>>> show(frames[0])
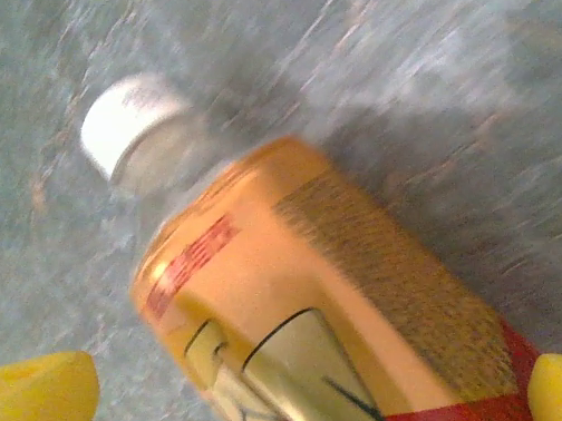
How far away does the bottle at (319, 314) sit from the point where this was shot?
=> Approximately 3.4 inches.
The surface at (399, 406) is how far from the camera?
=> About 3.2 inches from the camera.
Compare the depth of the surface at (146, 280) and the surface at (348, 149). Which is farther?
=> My answer is the surface at (348, 149).
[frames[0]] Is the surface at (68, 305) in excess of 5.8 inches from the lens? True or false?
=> True.
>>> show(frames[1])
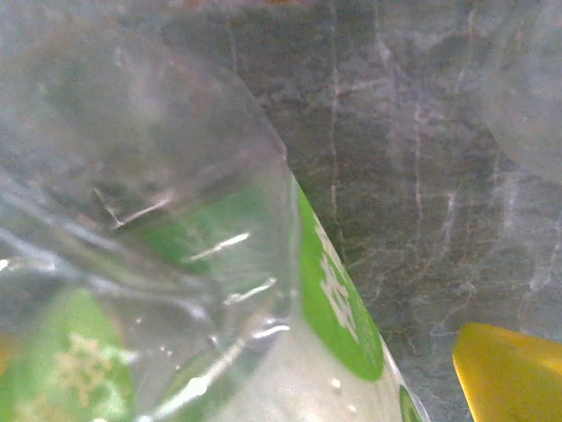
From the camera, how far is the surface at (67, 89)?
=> 2.6 inches.
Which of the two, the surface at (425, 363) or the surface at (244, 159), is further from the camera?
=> It would be the surface at (425, 363).
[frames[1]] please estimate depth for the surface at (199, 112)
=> The depth is 2.7 inches.
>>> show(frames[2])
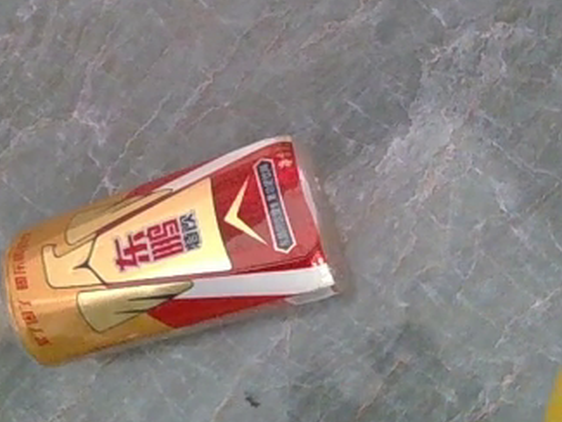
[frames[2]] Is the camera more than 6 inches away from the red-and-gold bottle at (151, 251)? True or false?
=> True.
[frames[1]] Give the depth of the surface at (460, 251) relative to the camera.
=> About 3.3 inches.
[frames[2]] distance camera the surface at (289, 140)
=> Approximately 10.9 inches.
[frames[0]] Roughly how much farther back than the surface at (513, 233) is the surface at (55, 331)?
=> That's about 6.3 inches.
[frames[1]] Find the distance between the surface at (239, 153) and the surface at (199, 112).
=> Approximately 0.5 inches.
